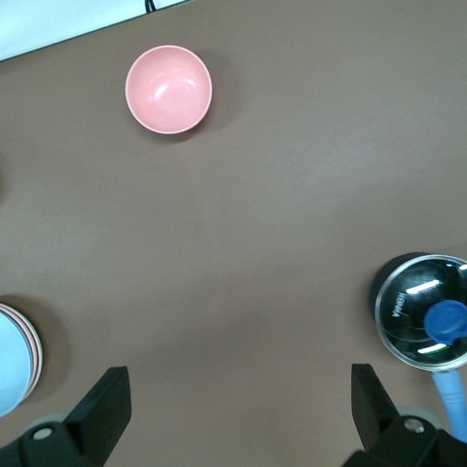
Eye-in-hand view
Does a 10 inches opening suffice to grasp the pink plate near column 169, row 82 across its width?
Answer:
Yes.
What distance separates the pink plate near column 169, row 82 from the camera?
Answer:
The depth is 24.6 inches.
